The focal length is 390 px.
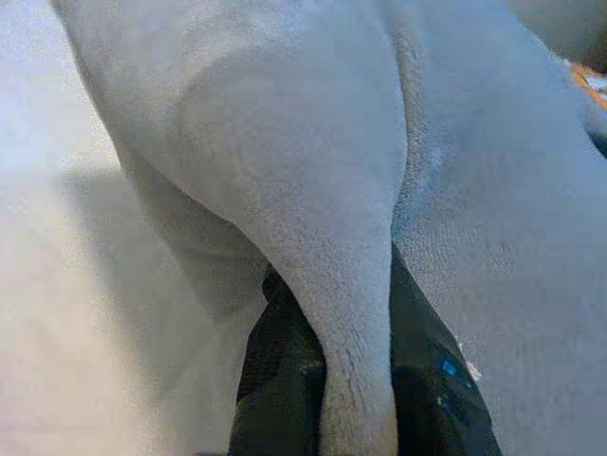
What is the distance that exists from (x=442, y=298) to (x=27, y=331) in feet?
0.815

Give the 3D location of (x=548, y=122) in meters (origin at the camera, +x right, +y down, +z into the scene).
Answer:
(0.067, -0.030, 0.107)

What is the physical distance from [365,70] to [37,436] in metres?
0.235

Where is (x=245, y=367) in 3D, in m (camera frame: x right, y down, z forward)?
(-0.010, 0.022, 0.063)

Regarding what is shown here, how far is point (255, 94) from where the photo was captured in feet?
0.218

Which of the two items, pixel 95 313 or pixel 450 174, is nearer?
pixel 450 174

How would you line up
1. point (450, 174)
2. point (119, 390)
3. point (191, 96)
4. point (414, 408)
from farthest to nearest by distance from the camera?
point (119, 390), point (450, 174), point (191, 96), point (414, 408)

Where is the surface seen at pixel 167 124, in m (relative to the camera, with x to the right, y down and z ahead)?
(-0.032, -0.025, 0.091)

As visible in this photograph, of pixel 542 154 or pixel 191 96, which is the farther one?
pixel 542 154

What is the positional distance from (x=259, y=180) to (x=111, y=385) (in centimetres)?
21.8

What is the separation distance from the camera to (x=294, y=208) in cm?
6.1

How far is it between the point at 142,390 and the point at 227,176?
0.205m

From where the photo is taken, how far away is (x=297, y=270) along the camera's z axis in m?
0.061

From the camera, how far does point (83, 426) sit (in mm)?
208

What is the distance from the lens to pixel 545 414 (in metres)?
0.080

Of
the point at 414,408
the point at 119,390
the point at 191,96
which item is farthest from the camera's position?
the point at 119,390

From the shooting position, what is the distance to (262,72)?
0.226 ft

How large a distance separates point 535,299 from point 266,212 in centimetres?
7.1

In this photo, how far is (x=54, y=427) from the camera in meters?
0.205

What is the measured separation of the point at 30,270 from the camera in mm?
263

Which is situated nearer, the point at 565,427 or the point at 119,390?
the point at 565,427

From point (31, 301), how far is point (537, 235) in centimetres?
28.1

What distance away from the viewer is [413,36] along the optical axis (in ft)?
0.317
